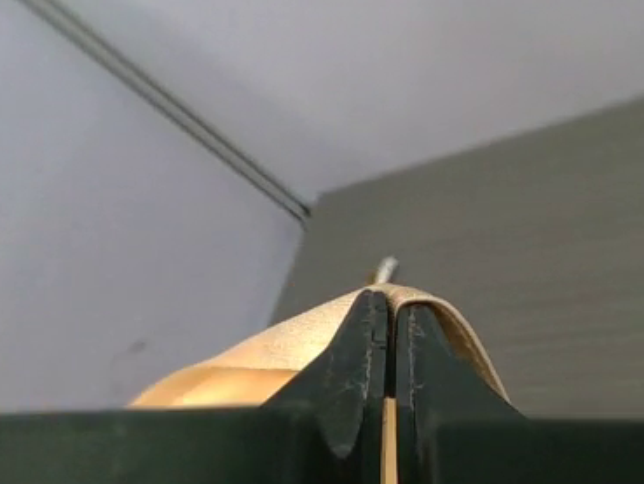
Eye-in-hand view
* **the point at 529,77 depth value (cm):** 80
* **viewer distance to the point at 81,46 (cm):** 99
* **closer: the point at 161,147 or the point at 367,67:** point at 367,67
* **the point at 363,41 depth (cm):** 84
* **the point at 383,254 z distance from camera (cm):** 92
